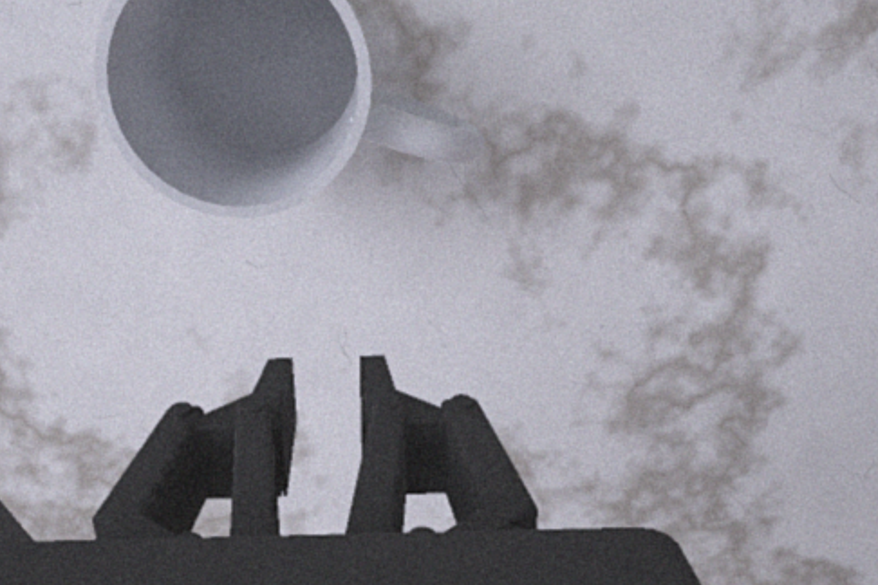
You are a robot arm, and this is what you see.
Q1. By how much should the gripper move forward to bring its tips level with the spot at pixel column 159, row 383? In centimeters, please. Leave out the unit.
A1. 9.6

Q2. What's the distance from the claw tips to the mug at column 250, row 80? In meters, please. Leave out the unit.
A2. 0.117

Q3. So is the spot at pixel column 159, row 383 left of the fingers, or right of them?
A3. left

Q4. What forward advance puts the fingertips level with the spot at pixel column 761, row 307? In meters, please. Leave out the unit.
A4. 0.098

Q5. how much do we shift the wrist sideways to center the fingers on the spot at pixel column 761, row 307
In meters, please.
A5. 0.158 right

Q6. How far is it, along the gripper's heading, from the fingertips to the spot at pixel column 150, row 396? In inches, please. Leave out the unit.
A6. 3.8

